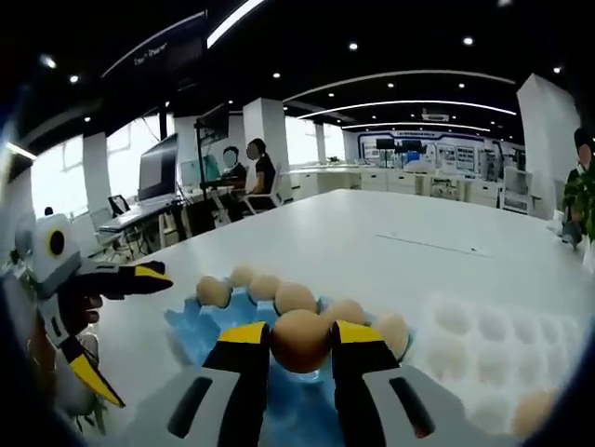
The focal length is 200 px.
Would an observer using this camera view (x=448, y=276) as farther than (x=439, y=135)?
No

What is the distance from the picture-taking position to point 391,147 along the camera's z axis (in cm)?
491.5

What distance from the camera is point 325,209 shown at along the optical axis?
0.710m

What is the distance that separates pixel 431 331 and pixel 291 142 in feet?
19.763

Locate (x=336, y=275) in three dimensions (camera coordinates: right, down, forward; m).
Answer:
(0.058, 0.071, 0.310)

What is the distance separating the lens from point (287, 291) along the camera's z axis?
192mm

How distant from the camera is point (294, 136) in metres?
5.500

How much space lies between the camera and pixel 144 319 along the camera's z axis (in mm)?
204

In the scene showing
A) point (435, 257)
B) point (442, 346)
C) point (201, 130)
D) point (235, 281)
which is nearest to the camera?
point (442, 346)

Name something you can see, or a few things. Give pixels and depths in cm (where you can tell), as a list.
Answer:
- blue tray (200,328): 17.4 cm
- white egg tray (483,340)
- brown egg (299,345): 9.5 cm

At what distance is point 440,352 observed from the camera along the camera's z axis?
0.110 meters

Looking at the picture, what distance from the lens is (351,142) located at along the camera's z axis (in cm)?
584.7

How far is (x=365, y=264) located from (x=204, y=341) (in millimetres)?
278

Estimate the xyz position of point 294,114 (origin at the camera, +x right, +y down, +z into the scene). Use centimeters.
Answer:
(-19.1, -359.5, 527.2)

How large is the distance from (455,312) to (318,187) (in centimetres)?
319.1

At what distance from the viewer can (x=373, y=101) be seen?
4300 mm

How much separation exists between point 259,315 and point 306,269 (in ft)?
0.526

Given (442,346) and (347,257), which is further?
(347,257)
